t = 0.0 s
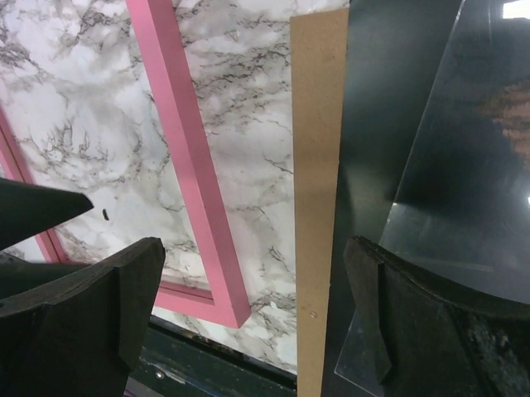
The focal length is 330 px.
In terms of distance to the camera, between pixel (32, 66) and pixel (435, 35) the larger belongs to pixel (32, 66).
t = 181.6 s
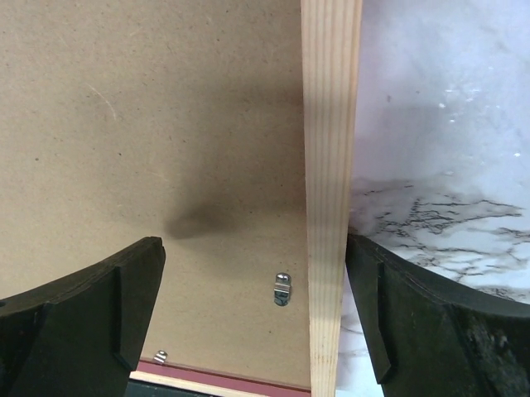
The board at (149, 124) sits 13.4 centimeters from the camera.
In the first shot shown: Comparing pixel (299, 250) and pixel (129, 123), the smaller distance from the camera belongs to pixel (299, 250).
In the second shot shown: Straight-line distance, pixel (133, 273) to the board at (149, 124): 6.0 centimeters.
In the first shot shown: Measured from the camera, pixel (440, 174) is 15.9 centimeters away.
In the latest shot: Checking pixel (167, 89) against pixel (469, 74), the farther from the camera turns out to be pixel (167, 89).
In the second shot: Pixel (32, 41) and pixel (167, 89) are 5.5 centimeters apart.
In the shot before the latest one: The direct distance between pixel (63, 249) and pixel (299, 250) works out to 38.9 centimeters.
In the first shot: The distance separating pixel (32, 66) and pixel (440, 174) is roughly 38.1 centimeters.
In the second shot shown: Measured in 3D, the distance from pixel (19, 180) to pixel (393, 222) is 18.4 centimeters.
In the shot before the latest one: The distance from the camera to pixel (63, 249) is 45.3 centimeters.
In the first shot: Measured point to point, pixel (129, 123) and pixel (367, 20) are 20.8 centimeters apart.
